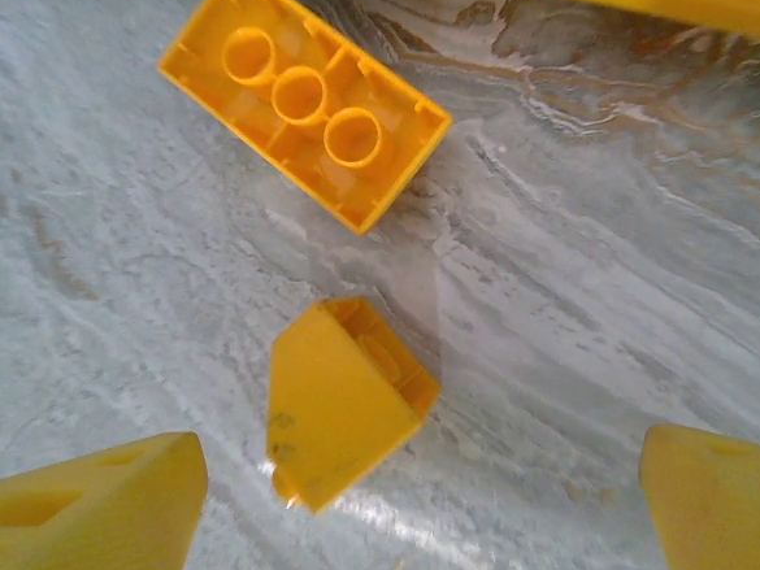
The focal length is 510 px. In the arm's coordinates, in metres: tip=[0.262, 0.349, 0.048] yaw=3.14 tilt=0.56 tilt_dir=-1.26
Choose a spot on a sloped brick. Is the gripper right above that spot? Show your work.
Sloped brick: pixel (341, 397)
Spot straight below the gripper: (447, 416)
Gap right in the image ≈ -0.016 m
Gap up in the image ≈ 0.010 m
Image right, in the arm's axes = (cos(yaw), sin(yaw)) = (cos(3.14), sin(3.14)) = (-1.000, 0.002)
Image up, in the arm's axes = (-sin(yaw), cos(yaw)) = (-0.002, -1.000)
Move = gap right · image right + gap up · image up = -0.016 · (-1.000, 0.002) + 0.010 · (-0.002, -1.000) = (0.016, -0.010) m
New position = tip + move = (0.262, 0.349) + (0.016, -0.010) = (0.278, 0.339) m
Length of the move = √(0.016² + (-0.010)²) = 0.019 m
Lined up (within 0.02 m)? 0.019 < 0.02, so yes
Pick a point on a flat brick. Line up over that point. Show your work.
Flat brick: pixel (305, 112)
Spot straight below the gripper: (447, 416)
Gap right in the image ≈ -0.028 m
Gap up in the image ≈ 0.071 m
Image right, in the arm's axes = (cos(yaw), sin(yaw)) = (cos(3.14), sin(3.14)) = (-1.000, 0.002)
Image up, in the arm's axes = (-sin(yaw), cos(yaw)) = (-0.002, -1.000)
Move = gap right · image right + gap up · image up = -0.028 · (-1.000, 0.002) + 0.071 · (-0.002, -1.000) = (0.028, -0.071) m
New position = tip + move = (0.262, 0.349) + (0.028, -0.071) = (0.290, 0.278) m
Length of the move = √(0.028² + (-0.071)²) = 0.076 m
Lined up to begin with (within 0.02 m)? 0.076 ≥ 0.02, so no
